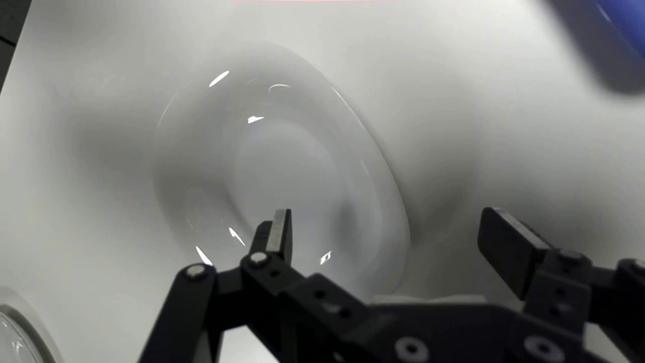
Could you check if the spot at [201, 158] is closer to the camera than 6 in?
No.
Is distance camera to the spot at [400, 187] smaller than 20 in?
Yes.
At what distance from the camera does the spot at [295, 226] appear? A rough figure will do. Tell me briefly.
12 in or so.
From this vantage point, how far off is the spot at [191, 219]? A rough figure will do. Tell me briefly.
Depth: 13 in.
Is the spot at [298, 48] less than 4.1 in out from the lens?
No.
